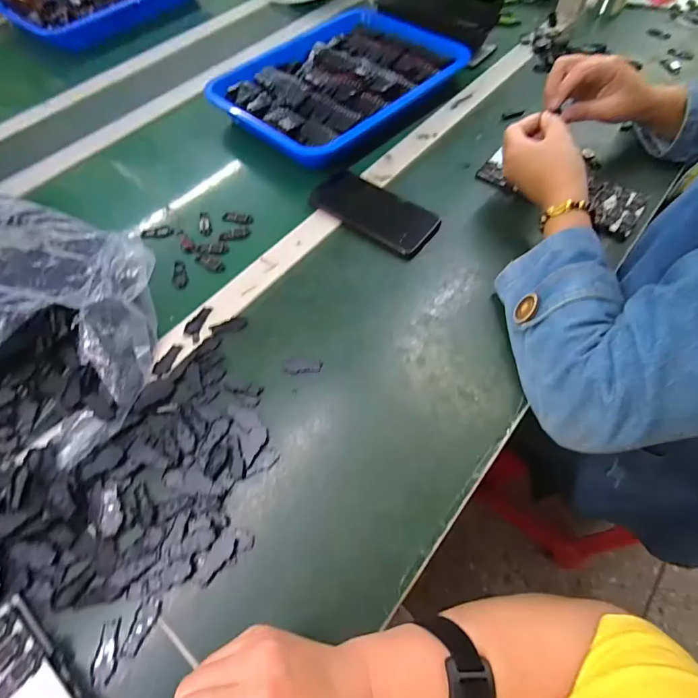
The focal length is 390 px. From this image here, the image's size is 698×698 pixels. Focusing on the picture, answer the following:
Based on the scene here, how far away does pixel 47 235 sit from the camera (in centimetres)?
42.0

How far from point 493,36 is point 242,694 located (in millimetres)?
1013

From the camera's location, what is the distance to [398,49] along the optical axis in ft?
2.10

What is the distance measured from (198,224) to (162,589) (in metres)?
0.41

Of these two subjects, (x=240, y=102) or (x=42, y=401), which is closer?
(x=42, y=401)

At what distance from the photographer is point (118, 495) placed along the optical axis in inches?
13.10

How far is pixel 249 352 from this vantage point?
403 mm

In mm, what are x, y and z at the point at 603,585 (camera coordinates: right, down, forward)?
(607, 565, 924)

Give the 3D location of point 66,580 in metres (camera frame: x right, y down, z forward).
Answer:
(-0.226, 0.185, 0.309)

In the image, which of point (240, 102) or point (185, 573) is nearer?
point (185, 573)

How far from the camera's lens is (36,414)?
14.86 inches

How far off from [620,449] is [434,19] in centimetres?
73.1

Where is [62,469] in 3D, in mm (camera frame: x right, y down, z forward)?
(-253, 107, 342)

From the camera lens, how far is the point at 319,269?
1.490ft

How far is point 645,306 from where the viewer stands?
0.950 feet

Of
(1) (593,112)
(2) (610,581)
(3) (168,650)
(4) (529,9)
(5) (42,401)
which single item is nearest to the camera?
(3) (168,650)

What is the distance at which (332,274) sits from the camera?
0.45 metres

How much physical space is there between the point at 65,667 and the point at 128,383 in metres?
0.22

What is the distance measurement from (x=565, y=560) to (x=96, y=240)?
1.14 metres

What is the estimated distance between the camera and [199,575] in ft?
1.00

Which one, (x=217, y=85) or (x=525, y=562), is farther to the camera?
(x=525, y=562)

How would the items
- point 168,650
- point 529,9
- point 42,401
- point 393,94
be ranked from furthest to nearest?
1. point 529,9
2. point 393,94
3. point 42,401
4. point 168,650

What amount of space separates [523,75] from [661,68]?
235 mm
